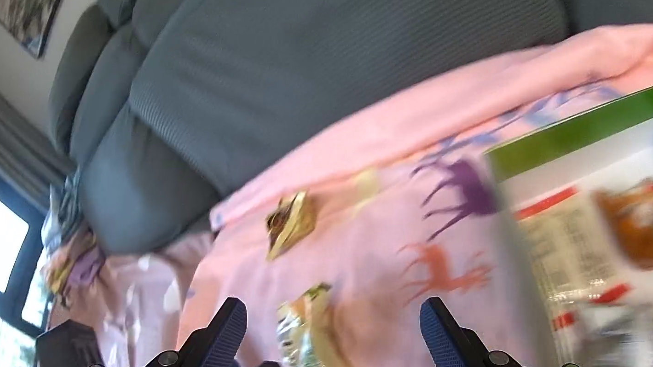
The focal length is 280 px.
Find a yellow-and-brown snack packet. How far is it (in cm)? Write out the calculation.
Position in the image: (291, 221)
Opposite edges: (275, 210), (298, 241)
Size in the image = sqrt((298 - 275)^2 + (241 - 210)^2) = 39 px
Real size: about 4.4 cm
Distance from the camera = focal length * real size / size in the image = 280 * 4.4 / 39 = 31.6 cm
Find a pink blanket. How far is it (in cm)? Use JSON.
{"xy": [407, 225], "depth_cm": 25.7}
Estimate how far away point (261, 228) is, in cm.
39.8
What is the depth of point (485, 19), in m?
0.23
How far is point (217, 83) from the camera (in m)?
0.33
